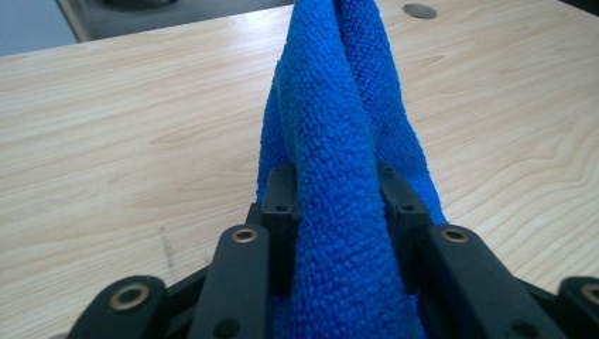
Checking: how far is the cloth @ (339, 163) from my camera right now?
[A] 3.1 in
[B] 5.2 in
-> A
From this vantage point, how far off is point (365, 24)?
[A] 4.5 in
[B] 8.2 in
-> A
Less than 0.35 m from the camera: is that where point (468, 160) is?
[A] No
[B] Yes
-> B
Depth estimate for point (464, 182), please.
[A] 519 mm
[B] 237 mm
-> B
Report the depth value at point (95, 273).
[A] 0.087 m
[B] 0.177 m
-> B
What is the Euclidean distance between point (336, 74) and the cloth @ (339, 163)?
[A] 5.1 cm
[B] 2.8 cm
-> B
